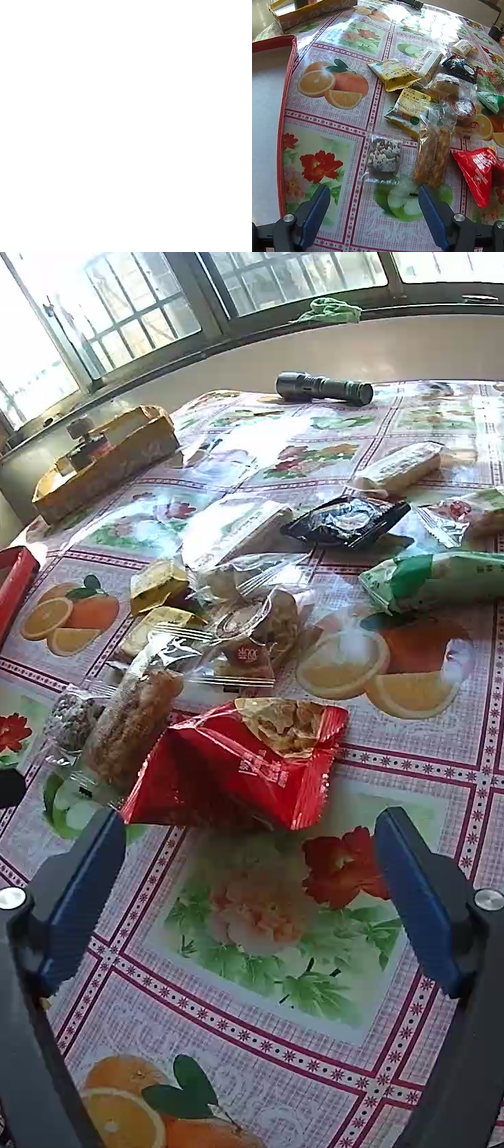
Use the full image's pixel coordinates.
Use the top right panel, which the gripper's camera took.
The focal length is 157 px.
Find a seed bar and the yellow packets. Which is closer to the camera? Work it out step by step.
Seed bar: pixel (384, 157), depth: about 13.9 cm
Yellow packets: pixel (396, 78), depth: about 17.4 cm
Compare the depths: 13.9 < 17.4
Answer: seed bar
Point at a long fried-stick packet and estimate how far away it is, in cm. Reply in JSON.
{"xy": [434, 156], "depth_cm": 14.0}
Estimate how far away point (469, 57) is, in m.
0.244
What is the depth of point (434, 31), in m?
0.272
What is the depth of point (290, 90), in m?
0.150
